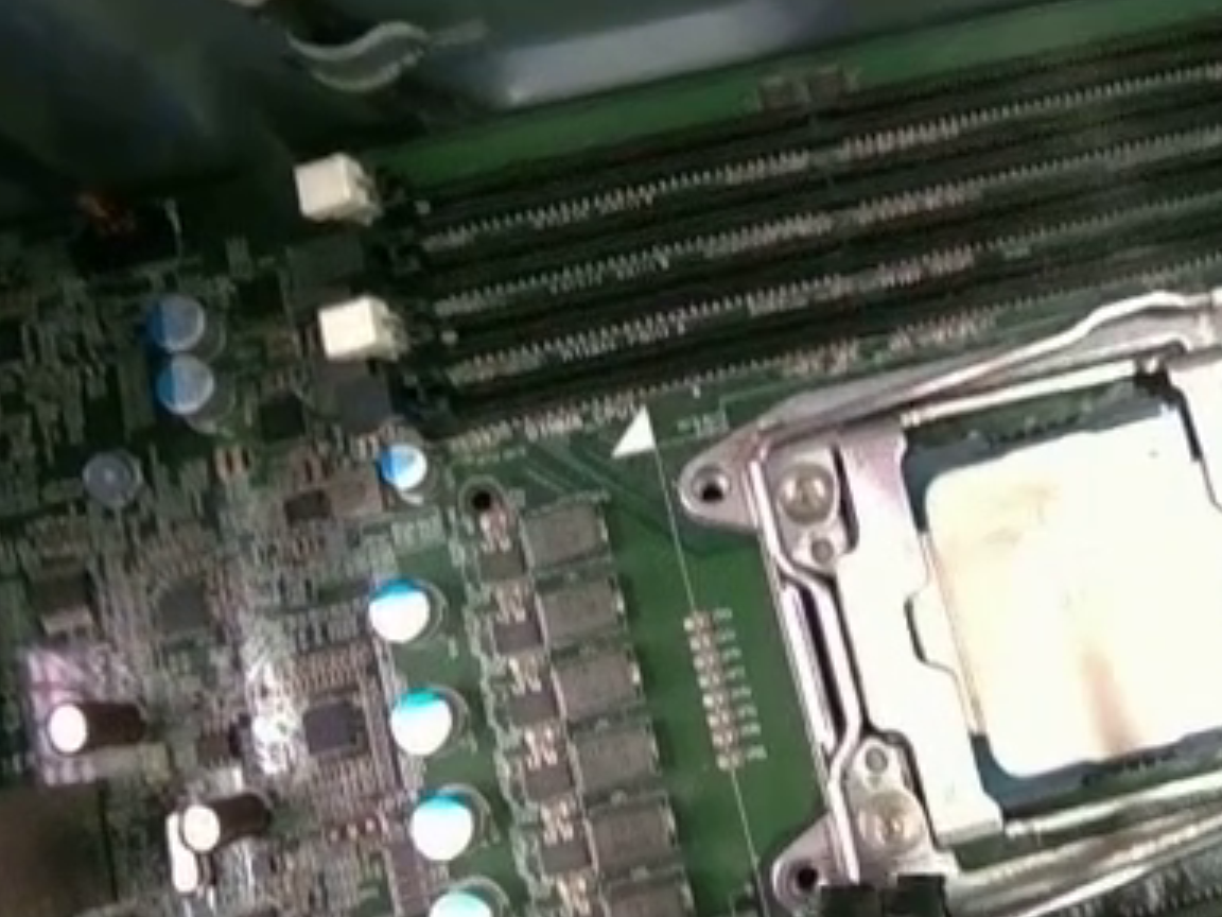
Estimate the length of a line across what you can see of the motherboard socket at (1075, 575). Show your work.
Actual size: about 7.4 cm
Endpoints: (992, 355), (1181, 852)
Size in the image = sqrt((1181 - 992)^2 + (852 - 355)^2) = 532 px
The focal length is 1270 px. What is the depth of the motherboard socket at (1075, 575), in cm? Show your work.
Distance from the camera = focal length * actual size / size in the image = 1270 * 7.4 / 532 = 17.7 cm
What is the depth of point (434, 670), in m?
0.174
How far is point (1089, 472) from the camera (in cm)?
17.7
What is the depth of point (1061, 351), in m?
0.185
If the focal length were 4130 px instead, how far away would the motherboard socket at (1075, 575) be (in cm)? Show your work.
Distance from the camera = focal length * actual size / size in the image = 4130 * 7.4 / 532 = 57.4 cm
